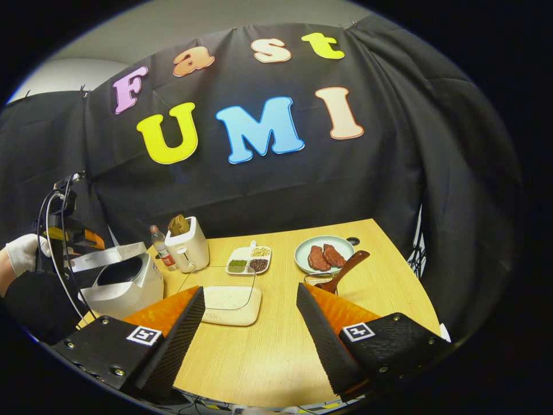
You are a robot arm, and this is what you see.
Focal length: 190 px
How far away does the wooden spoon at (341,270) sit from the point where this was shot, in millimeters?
I'd say 356 mm.
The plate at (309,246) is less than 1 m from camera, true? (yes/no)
Yes
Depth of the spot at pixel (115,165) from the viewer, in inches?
I'd estimate 28.7 in.
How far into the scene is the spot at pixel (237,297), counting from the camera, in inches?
Roughly 18.0 in from the viewpoint.
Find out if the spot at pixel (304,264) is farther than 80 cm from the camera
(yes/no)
No
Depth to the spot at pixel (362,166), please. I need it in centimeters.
I'd estimate 78.3 cm.
